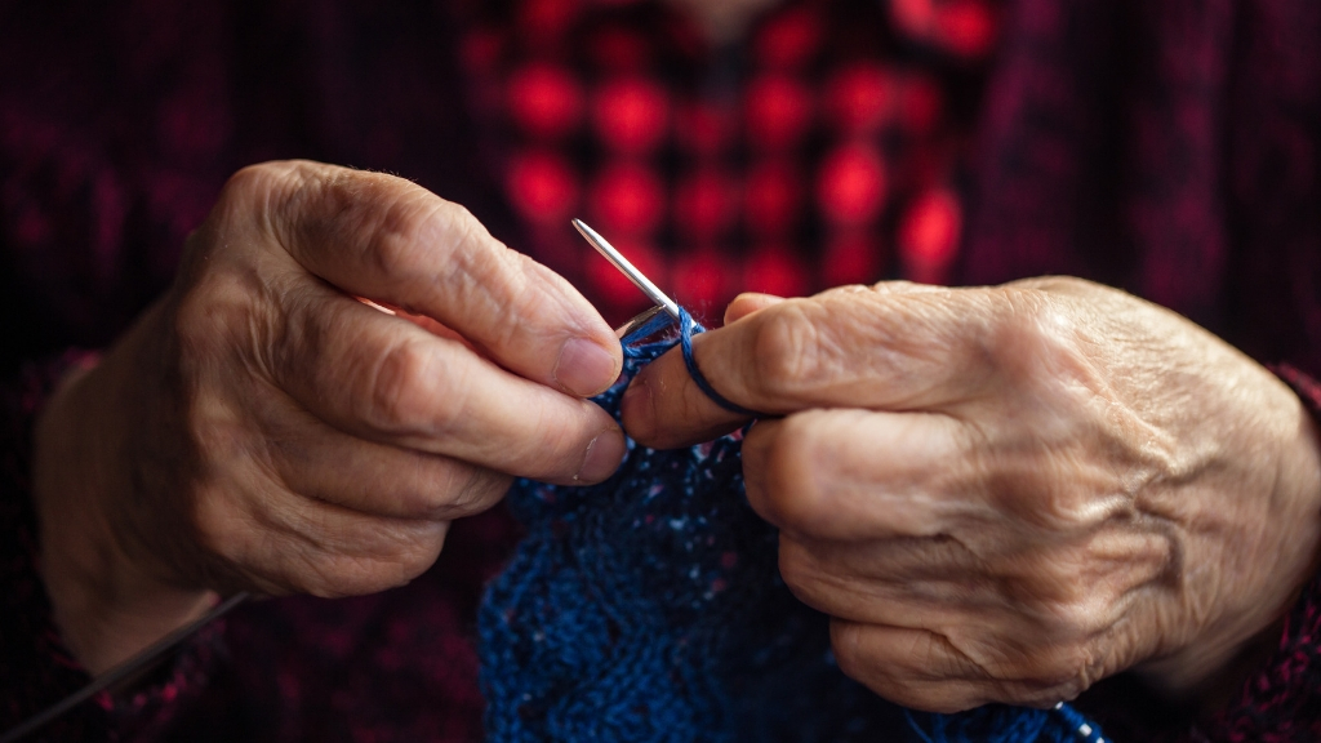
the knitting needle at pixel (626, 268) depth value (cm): 22.4
